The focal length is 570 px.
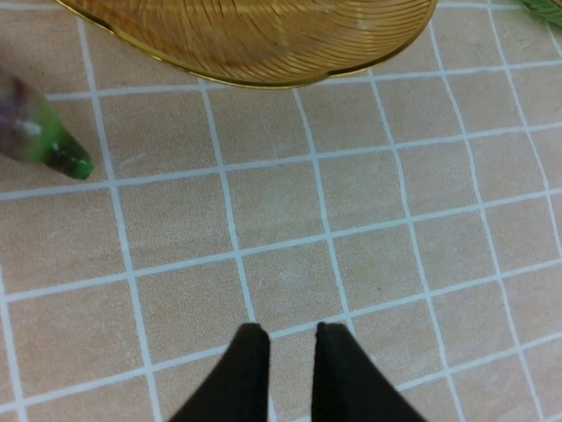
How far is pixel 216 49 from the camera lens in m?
0.27

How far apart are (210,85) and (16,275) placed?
0.12 meters

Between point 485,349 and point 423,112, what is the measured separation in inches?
5.25

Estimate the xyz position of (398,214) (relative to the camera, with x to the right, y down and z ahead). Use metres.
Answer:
(0.062, 0.002, 0.300)

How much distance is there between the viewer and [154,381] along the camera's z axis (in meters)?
0.23

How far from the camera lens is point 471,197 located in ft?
1.05

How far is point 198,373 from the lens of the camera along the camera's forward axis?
0.24m

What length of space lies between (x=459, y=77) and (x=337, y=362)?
28.0 centimetres

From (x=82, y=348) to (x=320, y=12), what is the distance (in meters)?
0.20

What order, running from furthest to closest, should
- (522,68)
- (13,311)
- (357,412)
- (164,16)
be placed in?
1. (522,68)
2. (164,16)
3. (13,311)
4. (357,412)

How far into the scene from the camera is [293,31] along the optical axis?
0.30 m

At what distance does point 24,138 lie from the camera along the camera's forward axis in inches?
8.34

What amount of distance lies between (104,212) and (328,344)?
16.2 cm

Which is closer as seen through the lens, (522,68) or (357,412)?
(357,412)

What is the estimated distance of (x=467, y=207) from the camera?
31.9 cm

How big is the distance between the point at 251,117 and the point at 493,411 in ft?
0.64

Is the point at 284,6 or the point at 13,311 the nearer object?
the point at 13,311

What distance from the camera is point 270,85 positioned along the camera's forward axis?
0.24 m

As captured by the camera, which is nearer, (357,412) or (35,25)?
(357,412)

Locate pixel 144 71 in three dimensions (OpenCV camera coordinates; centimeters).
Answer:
(-6.2, -6.3, 26.1)

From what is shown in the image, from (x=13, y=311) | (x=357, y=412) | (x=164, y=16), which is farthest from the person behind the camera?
(x=164, y=16)

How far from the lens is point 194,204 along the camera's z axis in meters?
0.26

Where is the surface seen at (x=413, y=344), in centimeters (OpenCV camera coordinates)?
(6.7, 6.7, 28.7)
